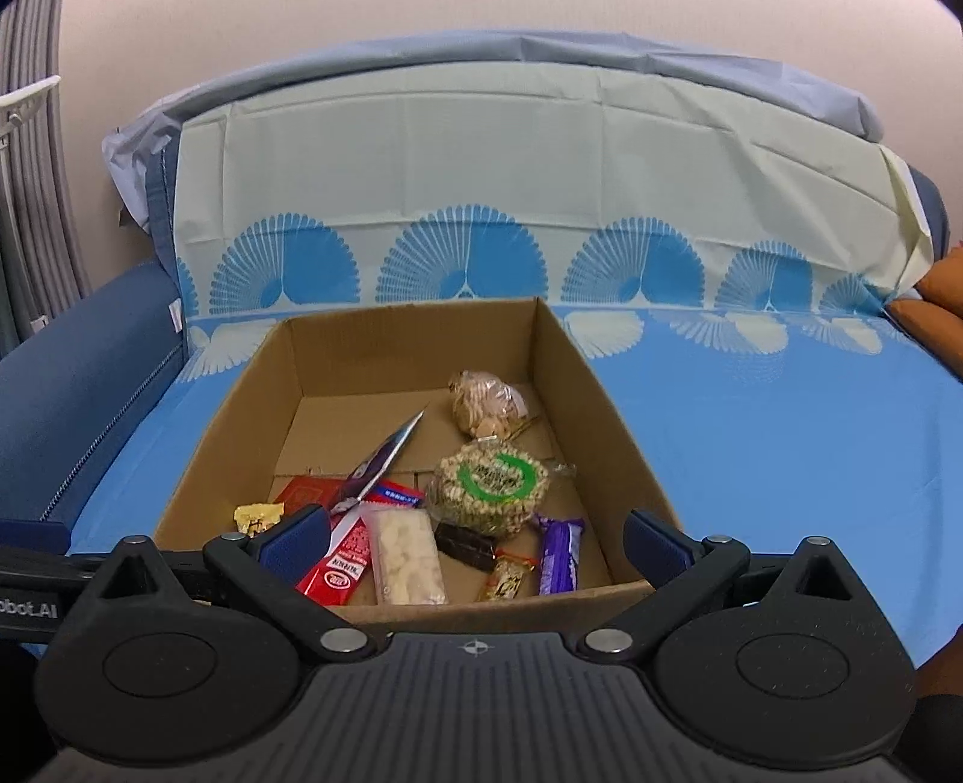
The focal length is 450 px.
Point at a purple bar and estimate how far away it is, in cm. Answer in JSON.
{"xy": [560, 555], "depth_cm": 28.0}
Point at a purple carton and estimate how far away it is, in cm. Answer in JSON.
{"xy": [386, 461], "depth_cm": 36.3}
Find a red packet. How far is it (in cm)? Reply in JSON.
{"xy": [340, 564], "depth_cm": 29.6}
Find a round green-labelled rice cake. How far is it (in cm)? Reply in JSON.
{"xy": [491, 485], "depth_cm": 31.3}
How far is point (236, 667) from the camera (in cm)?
4.6
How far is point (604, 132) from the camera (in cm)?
62.5
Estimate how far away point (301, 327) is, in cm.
44.8
